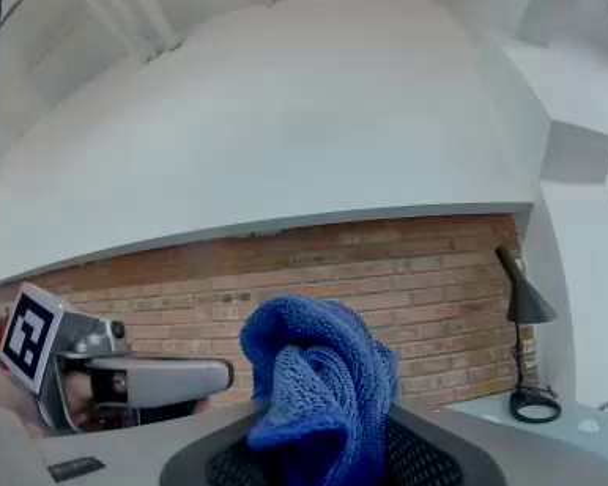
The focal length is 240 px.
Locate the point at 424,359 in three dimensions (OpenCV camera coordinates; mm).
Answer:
(396, 385, 666)

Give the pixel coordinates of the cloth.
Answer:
(314, 416)

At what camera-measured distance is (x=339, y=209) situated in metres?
0.742

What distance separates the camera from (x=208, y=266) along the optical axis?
920 millimetres

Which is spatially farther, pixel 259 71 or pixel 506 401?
pixel 259 71

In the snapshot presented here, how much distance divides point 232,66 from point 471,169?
1.211 meters

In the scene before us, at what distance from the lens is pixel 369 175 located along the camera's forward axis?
2.500 feet

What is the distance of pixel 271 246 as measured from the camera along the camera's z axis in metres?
0.895

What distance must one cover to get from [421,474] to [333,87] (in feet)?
3.742

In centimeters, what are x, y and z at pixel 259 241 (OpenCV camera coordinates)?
(-17.1, -0.7, 91.0)

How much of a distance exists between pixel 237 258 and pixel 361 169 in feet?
1.828

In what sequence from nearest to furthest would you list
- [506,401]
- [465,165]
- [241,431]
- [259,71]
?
[241,431]
[506,401]
[465,165]
[259,71]

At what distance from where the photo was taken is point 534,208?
24.79 inches

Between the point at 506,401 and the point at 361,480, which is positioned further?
the point at 506,401

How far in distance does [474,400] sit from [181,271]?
1.209m

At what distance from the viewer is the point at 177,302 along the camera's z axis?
90.0cm

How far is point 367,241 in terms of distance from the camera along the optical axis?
2.730ft

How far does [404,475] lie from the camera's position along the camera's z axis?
0.194 feet
